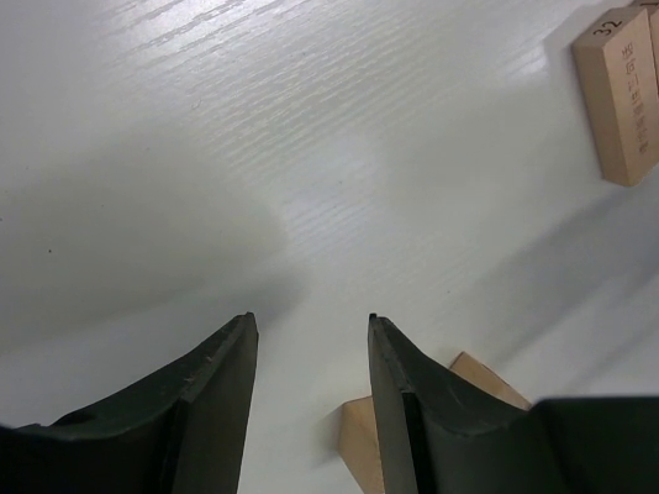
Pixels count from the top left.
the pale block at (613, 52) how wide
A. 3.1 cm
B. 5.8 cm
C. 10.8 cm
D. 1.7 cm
A
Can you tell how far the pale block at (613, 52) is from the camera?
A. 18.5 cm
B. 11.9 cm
A
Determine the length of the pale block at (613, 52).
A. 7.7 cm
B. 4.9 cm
A
